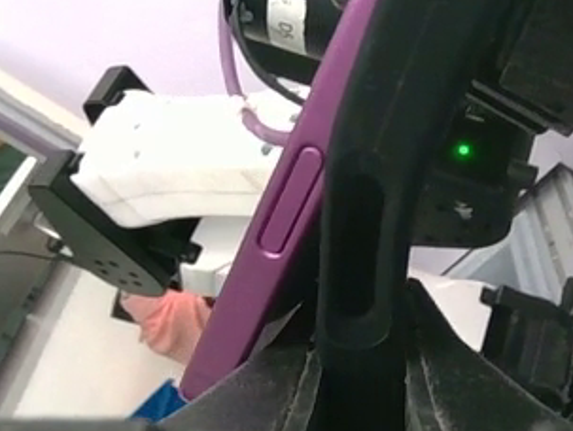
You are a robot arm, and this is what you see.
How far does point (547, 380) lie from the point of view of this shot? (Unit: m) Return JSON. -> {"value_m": 0.444}
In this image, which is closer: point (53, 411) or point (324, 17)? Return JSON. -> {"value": "point (324, 17)"}
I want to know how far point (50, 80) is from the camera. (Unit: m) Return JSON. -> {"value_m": 0.734}
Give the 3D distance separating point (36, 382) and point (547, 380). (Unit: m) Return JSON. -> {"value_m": 2.427}
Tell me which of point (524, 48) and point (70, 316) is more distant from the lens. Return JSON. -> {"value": "point (70, 316)"}
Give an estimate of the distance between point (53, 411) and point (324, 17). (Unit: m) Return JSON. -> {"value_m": 2.569}
